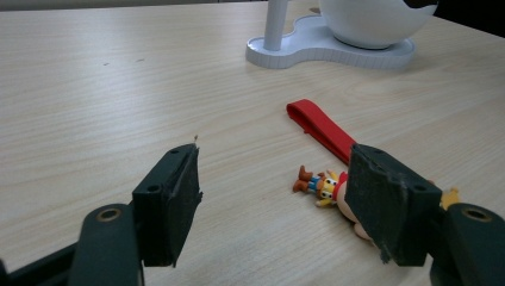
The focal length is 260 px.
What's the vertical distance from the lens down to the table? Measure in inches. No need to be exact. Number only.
5
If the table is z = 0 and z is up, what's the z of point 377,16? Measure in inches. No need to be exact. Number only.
2
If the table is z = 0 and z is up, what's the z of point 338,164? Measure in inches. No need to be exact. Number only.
0
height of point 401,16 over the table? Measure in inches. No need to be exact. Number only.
2
